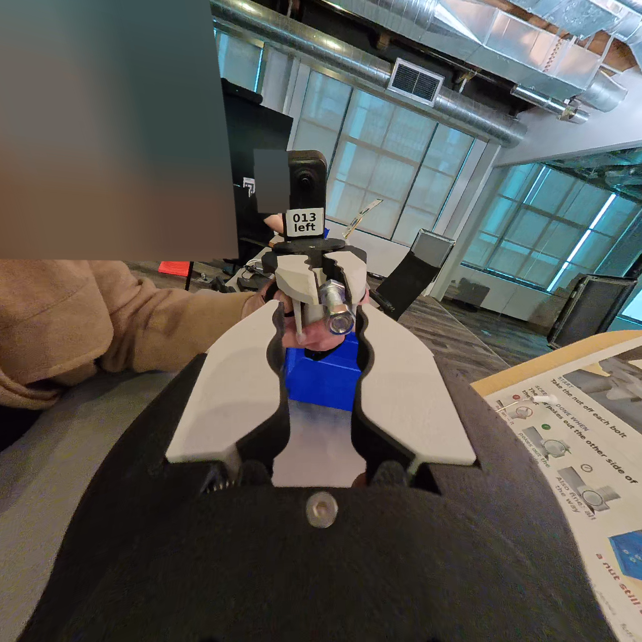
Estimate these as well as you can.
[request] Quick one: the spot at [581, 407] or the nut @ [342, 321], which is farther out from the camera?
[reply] That's the spot at [581, 407].
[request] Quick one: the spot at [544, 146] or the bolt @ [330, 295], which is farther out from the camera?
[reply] That's the spot at [544, 146].
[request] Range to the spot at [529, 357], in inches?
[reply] I'd estimate 151.6 inches.
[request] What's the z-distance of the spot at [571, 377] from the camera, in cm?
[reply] 27.9 centimeters or so.
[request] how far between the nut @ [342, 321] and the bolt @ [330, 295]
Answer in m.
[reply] About 0.022 meters apart.
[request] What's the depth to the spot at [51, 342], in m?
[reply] Roughly 0.269 meters from the viewpoint.
